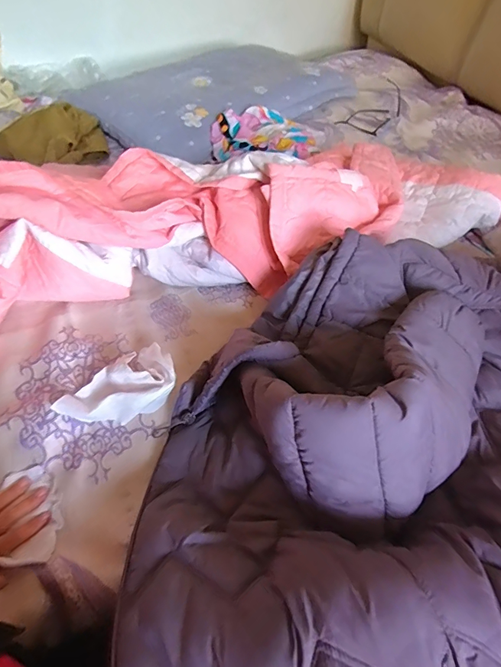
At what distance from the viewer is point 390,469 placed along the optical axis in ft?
1.199

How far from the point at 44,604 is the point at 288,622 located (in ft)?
0.894

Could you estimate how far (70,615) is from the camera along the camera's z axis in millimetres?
407

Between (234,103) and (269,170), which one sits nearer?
(269,170)

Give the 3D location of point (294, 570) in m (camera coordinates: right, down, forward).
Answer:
(0.037, 0.198, 0.338)

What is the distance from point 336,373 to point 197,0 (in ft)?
5.267

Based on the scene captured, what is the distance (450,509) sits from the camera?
42.6cm

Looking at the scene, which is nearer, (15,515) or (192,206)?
(15,515)

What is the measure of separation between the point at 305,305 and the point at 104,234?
0.320 meters

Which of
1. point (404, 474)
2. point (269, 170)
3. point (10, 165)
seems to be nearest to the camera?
point (404, 474)

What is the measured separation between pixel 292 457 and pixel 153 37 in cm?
170.7

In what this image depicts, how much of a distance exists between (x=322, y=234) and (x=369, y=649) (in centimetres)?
55.9

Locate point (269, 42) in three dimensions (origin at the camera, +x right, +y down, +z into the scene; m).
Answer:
(0.077, -1.208, 1.677)

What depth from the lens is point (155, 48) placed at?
1.551m

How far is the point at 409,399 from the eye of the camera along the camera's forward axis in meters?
0.359

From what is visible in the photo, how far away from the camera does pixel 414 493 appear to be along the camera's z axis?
395 mm

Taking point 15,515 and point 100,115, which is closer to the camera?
point 15,515

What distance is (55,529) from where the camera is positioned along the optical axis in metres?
0.471

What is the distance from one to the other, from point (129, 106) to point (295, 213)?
0.594m

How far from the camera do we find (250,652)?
295 mm

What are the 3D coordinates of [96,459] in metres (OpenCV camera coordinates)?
(-0.198, 0.162, 0.521)

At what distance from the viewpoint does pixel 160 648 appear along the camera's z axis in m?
0.311

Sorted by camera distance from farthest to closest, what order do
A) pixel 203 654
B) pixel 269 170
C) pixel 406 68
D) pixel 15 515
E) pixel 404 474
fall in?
1. pixel 406 68
2. pixel 269 170
3. pixel 15 515
4. pixel 404 474
5. pixel 203 654
